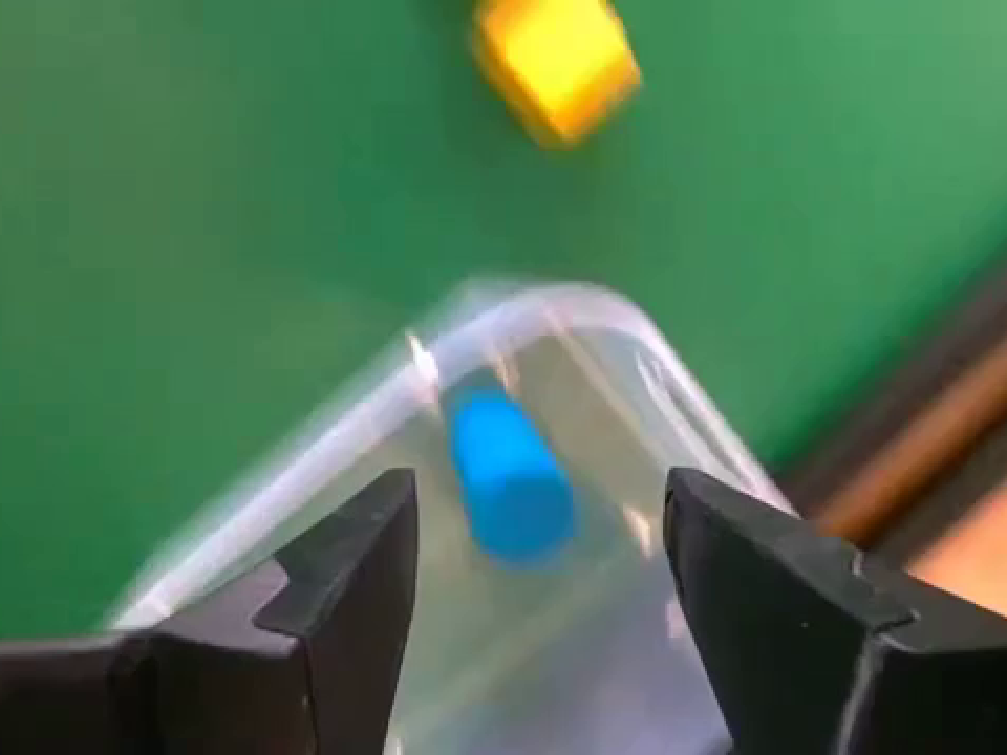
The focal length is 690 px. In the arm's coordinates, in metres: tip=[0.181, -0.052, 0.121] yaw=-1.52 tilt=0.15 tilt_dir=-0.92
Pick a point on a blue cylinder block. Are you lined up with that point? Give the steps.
Blue cylinder block: at (506, 481)
Going straight down, the gripper lands at: (467, 332)
Gap right in the picture ≈ 0.005 m
Gap up in the picture ≈ -0.028 m
Picture right, in the arm's axes = (cos(yaw), sin(yaw)) = (cos(-1.52), sin(-1.52)) = (0.051, -0.999)
Picture up, in the arm's axes = (-sin(yaw), cos(yaw)) = (0.999, 0.051)
Move = gap right × picture right + gap up × picture up = 0.005 × (0.051, -0.999) + (-0.028) × (0.999, 0.051) = (-0.028, -0.006) m
New position = tip + move = (0.181, -0.052) + (-0.028, -0.006) = (0.153, -0.058) m
Length of the move = √((-0.028)² + (-0.006)²) = 0.029 m
Lined up (within 0.02 m)? 0.029 ≥ 0.02, so no
